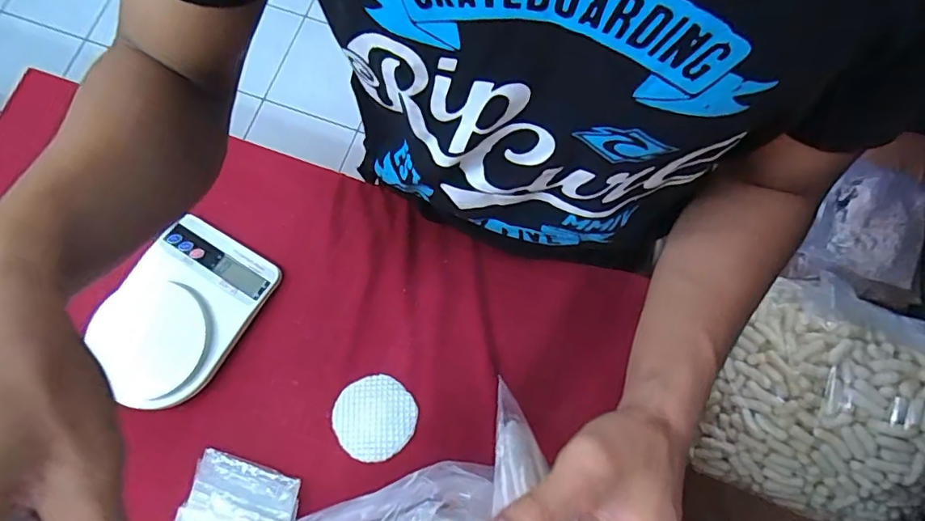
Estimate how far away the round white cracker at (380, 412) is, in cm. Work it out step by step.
Endpoints: (374, 374), (374, 463)
Physical size ≈ 8.7 cm
Size in the image = 463 - 374 = 89 px
Focal length ≈ 520 px
Distance = focal length · physical size / size in the image = 520 · 8.7 / 89 = 50.8 cm
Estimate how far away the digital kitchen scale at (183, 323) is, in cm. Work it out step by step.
Endpoints: (232, 238), (116, 401)
Physical size ≈ 20.0 cm
Size in the image = √((232 - 116)² + (401 - 238)²) = 200 px
Distance = focal length · physical size / size in the image = 520 · 20.0 / 200 = 52.0 cm
